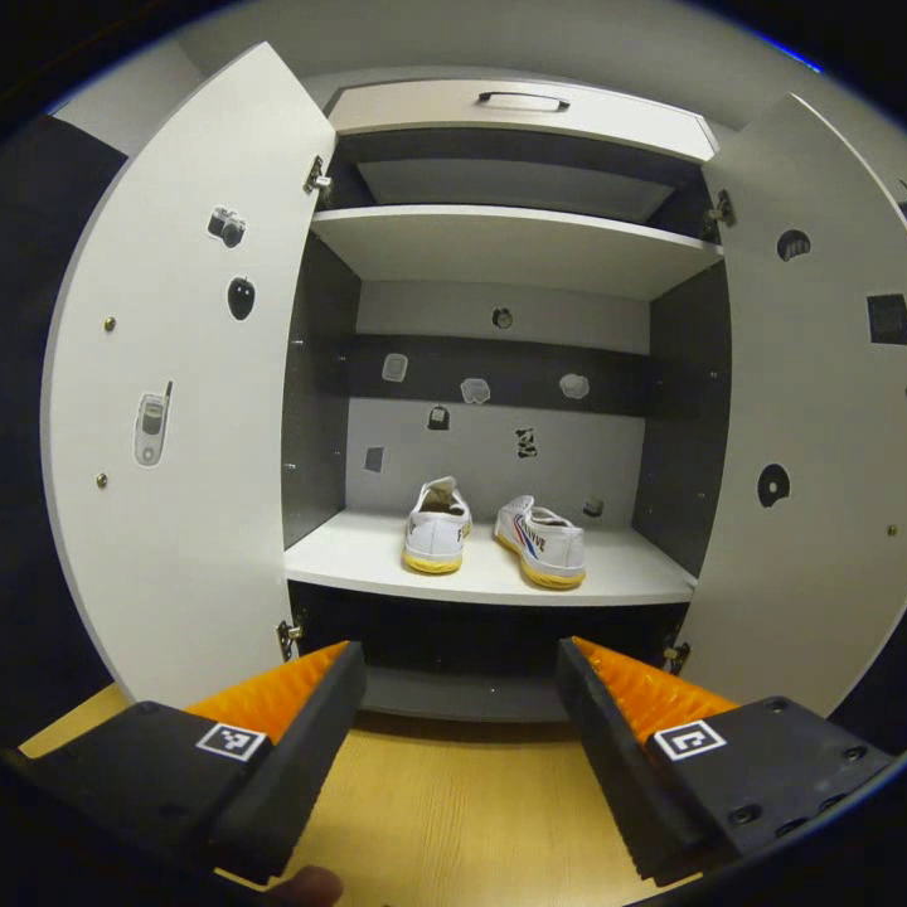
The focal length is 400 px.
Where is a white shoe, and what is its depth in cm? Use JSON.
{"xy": [441, 518], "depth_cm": 42.3}
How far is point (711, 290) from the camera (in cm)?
38.8
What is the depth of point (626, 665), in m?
0.112
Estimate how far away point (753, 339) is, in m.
0.298
